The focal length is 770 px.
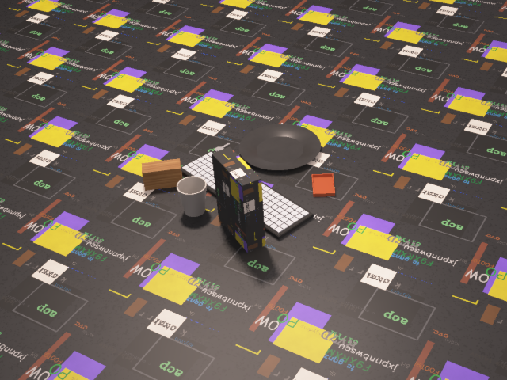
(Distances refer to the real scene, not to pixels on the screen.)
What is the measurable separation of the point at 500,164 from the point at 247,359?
0.992m

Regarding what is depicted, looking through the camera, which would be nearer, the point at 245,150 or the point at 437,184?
the point at 437,184

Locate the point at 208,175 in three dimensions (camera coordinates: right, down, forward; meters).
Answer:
(-0.129, -0.042, 2.232)

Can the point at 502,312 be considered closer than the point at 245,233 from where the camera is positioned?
Yes

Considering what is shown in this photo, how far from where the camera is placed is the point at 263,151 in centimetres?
233.4

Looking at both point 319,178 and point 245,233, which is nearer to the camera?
point 245,233

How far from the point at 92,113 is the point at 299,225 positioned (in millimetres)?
911

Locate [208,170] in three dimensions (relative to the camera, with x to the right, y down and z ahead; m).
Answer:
(-0.130, -0.057, 2.251)

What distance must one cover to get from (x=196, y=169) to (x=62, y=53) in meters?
0.986

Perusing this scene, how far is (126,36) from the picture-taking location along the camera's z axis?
9.907 ft

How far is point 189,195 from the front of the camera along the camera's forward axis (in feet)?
6.739

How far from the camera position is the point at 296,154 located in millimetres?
2310

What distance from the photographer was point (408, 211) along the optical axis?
6.815 feet

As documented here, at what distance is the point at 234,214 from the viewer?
1974 mm

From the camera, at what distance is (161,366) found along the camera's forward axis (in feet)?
5.600

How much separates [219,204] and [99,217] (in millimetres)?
346

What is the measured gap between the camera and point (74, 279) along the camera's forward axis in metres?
1.944
